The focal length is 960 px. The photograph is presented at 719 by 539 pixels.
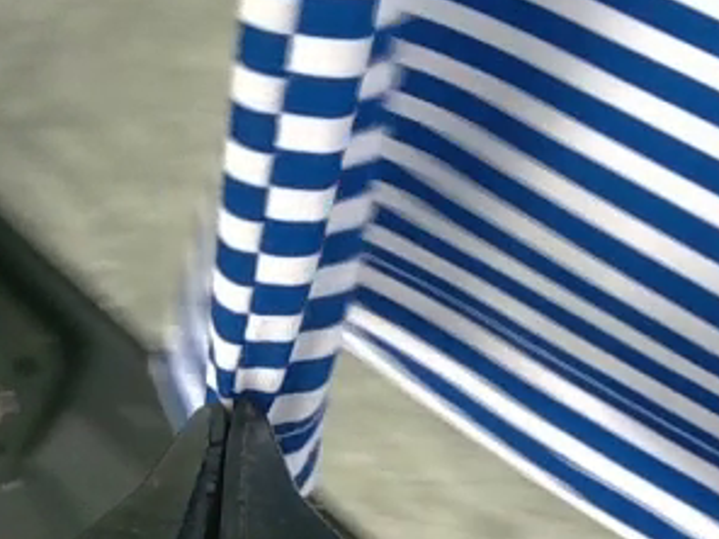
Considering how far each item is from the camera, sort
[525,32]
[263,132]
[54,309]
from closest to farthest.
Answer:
[263,132] → [525,32] → [54,309]

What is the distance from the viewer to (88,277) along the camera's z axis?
252 millimetres

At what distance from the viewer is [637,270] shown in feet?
0.580

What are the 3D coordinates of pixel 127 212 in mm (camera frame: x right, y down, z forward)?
(-58, -14, 237)

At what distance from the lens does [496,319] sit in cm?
19.5

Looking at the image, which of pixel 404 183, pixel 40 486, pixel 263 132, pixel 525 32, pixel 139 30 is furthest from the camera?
pixel 40 486

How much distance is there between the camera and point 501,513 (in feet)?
0.699

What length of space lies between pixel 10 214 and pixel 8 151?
0.74 inches

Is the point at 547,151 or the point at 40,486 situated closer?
the point at 547,151

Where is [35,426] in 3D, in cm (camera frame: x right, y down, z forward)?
(-9.6, 4.6, 27.2)

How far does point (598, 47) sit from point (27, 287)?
167mm

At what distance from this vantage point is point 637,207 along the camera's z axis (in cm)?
17.2

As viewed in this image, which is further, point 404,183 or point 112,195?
point 112,195

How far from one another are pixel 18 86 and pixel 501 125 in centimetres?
13.1

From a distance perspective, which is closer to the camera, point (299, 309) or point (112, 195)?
point (299, 309)

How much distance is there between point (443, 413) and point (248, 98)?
9.2 cm

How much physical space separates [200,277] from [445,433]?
0.070 m

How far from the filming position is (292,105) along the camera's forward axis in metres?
0.147

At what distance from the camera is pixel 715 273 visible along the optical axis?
0.170 metres

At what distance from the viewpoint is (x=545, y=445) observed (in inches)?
7.87

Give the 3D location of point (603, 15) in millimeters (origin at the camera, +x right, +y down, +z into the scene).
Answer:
(40, -42, 163)

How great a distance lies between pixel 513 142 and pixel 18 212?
0.145m

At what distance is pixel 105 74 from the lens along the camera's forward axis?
0.225 metres
